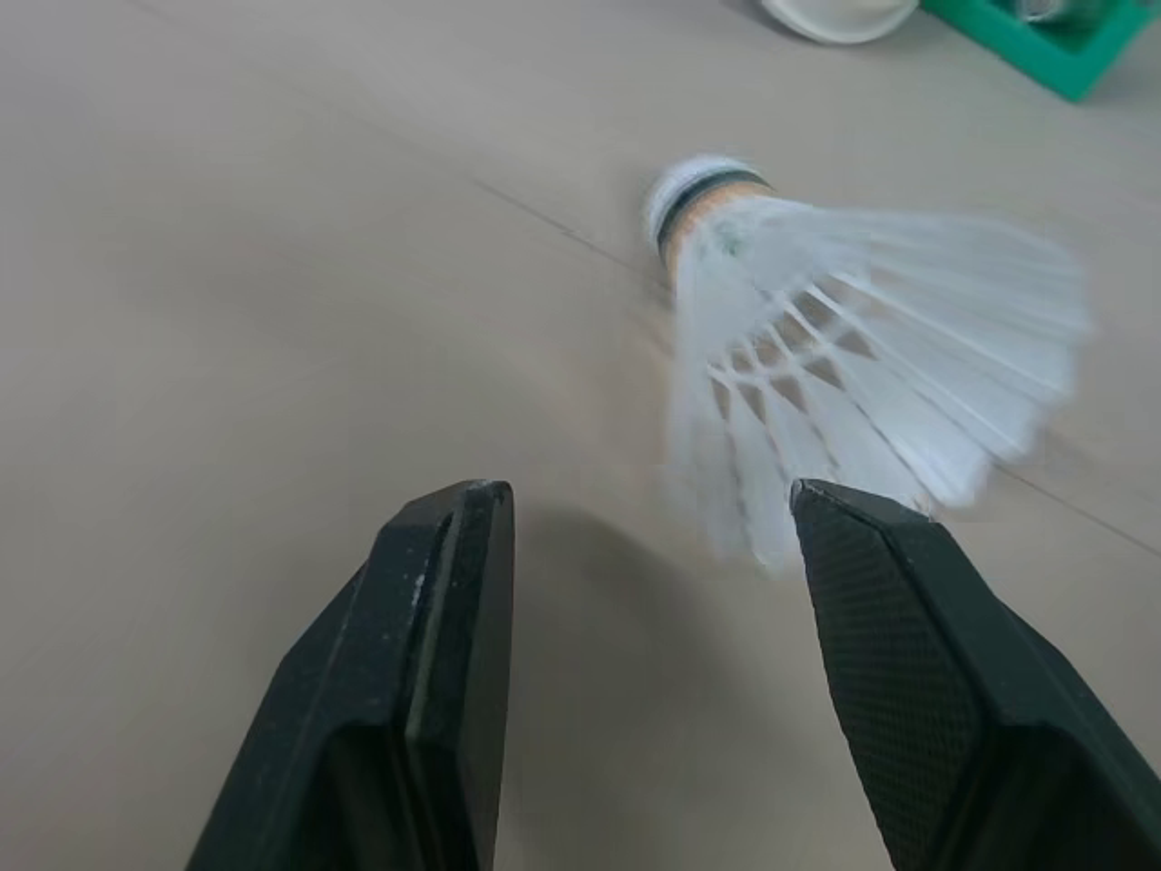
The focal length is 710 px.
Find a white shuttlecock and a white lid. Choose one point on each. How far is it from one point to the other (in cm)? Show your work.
White shuttlecock: at (880, 352), depth ≈ 14.0 cm
White lid: at (844, 31), depth ≈ 22.8 cm
Gap across the image ≈ 11.9 cm
Depth gap = 22.8 − 14.0 = 8.8 cm
Straight-line distance = √(gap across the image² + depth gap²) = √(11.9² + 8.8²) = 14.8 cm
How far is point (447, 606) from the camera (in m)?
0.07
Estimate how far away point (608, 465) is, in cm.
12.5
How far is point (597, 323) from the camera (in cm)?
14.4
